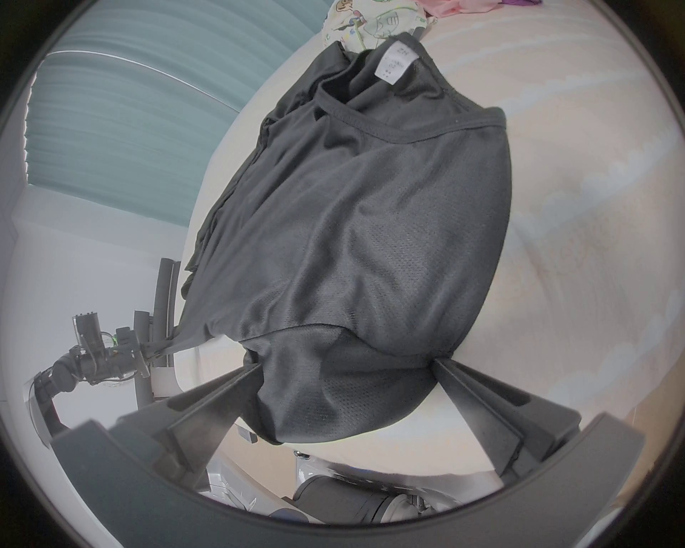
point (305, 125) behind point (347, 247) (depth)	71 millimeters.
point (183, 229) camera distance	1906 millimeters.
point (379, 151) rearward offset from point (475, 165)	35 millimeters.
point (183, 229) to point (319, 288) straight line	2770 millimeters.
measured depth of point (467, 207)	81 millimeters.
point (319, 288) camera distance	115 millimeters.
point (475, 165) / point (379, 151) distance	65 millimeters.
